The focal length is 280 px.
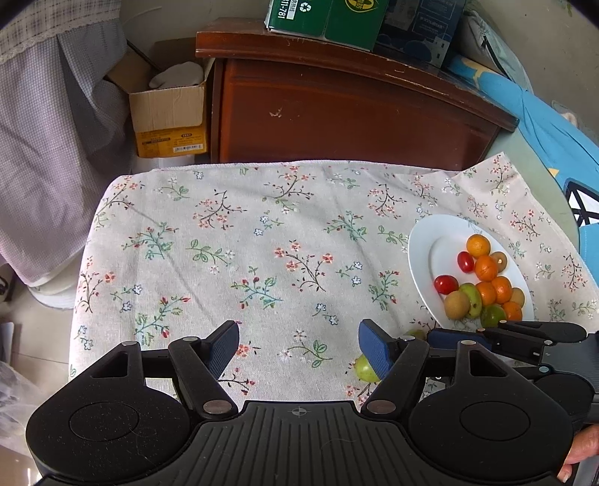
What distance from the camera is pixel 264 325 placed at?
0.215m

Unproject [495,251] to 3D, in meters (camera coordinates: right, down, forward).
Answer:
(0.273, -0.011, 0.324)

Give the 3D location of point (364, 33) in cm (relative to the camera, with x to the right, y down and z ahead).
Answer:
(6.7, -23.6, 21.6)

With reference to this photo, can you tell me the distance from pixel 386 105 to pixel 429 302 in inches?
9.63

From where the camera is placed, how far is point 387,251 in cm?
29.1

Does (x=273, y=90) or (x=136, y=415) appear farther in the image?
(x=273, y=90)

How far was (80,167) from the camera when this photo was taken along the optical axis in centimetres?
30.3

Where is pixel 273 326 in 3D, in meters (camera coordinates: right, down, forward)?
(-0.021, 0.053, 0.216)

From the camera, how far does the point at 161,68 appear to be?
0.493 m

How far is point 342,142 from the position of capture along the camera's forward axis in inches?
13.65

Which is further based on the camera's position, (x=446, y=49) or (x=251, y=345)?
(x=446, y=49)

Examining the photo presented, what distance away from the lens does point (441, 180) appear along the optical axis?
0.400 m

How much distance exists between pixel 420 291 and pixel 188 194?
260mm

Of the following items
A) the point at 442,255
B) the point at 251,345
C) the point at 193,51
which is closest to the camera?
the point at 251,345

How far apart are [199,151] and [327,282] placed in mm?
358

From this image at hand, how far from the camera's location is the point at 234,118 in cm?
28.9

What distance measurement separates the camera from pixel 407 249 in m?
0.301

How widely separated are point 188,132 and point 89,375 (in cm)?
45.1

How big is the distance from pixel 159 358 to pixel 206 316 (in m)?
0.125

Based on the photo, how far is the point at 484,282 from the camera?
26.0 centimetres

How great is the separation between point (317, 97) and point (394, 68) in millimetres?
98

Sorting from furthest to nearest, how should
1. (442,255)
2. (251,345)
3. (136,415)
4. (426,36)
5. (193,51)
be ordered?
1. (193,51)
2. (426,36)
3. (442,255)
4. (251,345)
5. (136,415)

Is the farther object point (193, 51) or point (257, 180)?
point (193, 51)
